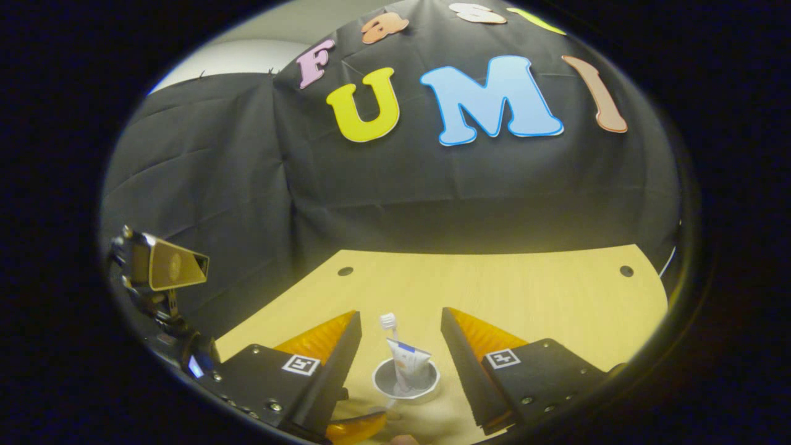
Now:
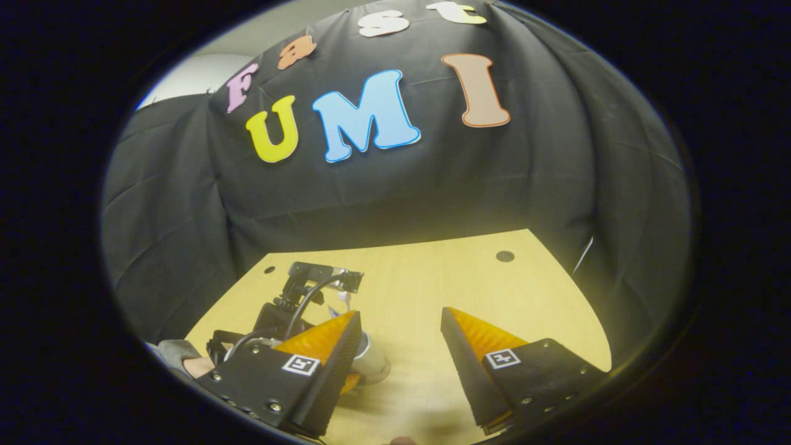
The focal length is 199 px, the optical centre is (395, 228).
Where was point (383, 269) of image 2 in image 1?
[515, 285]
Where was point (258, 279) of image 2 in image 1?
[329, 283]
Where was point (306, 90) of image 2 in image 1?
[408, 64]
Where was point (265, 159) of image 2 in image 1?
[351, 138]
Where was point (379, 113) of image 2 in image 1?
[513, 96]
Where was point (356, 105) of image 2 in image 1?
[482, 83]
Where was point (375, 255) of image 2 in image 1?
[497, 266]
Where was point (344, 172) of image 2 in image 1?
[464, 158]
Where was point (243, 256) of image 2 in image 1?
[305, 249]
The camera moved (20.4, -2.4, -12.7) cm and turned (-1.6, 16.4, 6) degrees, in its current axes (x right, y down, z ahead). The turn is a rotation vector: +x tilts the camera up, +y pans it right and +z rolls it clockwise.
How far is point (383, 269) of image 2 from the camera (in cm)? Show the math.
In image 1: (515, 285)
Lens distortion: too large to triangulate
Depth ≈ 57.2 cm
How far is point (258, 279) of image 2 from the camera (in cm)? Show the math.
In image 1: (329, 283)
Lens distortion: too large to triangulate
Depth ≈ 60.6 cm
